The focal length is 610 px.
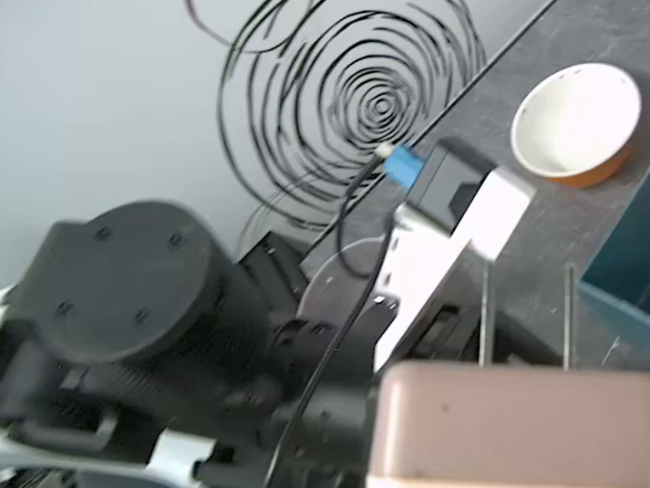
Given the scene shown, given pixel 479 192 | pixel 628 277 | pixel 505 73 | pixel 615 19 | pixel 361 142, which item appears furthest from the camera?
pixel 361 142

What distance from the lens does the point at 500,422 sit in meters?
0.076

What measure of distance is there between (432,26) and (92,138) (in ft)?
1.166

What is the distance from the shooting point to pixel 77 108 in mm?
623

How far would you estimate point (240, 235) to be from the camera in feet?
2.446

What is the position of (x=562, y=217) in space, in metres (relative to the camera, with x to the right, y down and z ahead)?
(0.209, -0.021, 0.514)

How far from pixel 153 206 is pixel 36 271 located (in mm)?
40

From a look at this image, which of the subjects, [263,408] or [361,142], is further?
[361,142]

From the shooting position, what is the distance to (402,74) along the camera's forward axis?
71.4 cm

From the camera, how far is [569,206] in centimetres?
51.4

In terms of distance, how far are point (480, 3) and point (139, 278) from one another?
59.4cm

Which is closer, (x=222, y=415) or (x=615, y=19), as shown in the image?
(x=222, y=415)

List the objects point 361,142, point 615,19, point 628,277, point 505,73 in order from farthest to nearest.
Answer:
point 361,142
point 505,73
point 615,19
point 628,277

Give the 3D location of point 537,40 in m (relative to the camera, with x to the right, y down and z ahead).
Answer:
(0.235, -0.214, 0.643)

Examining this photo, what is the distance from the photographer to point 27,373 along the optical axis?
0.320 m

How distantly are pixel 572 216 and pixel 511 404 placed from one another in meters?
0.473

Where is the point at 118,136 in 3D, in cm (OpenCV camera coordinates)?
(-17.8, -9.6, 64.6)

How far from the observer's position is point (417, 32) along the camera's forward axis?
2.277ft

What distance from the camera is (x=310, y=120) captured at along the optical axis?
0.704 m

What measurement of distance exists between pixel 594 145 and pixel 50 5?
46.8 cm

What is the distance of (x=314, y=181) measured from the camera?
2.438 ft

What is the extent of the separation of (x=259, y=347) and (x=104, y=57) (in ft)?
1.370
